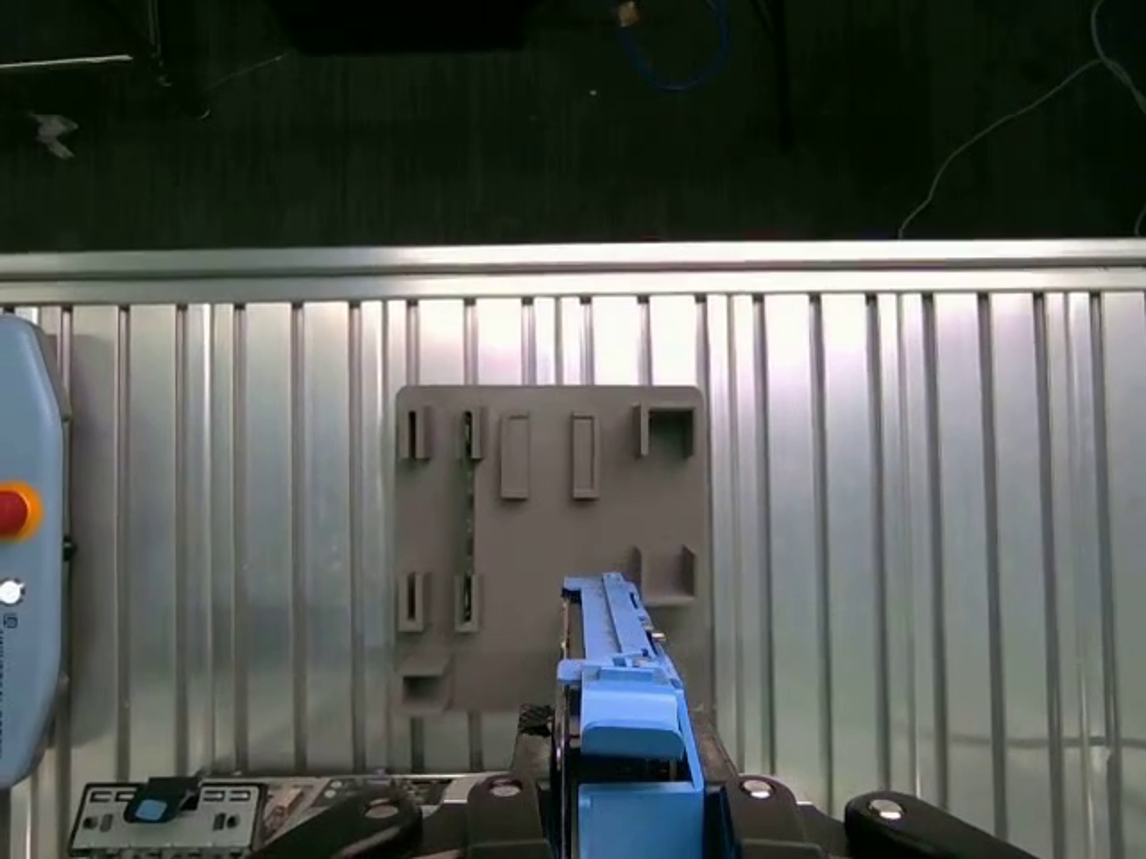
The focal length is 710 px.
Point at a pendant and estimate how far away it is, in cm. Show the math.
Pixel: (20, 555)
Opposite edges: (33, 324), (33, 768)
Size in pixels = 768 − 324 = 444 px
Real size ≈ 27.8 cm
Distance from the camera = focal length × real size / size in pixels = 710 × 27.8 / 444 = 44.5 cm
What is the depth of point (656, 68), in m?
1.31
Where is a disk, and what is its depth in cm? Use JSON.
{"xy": [618, 689], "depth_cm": 13.2}
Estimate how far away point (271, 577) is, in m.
0.48
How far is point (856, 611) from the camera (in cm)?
48.7
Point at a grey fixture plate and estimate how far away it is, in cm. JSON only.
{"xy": [545, 537], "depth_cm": 47.1}
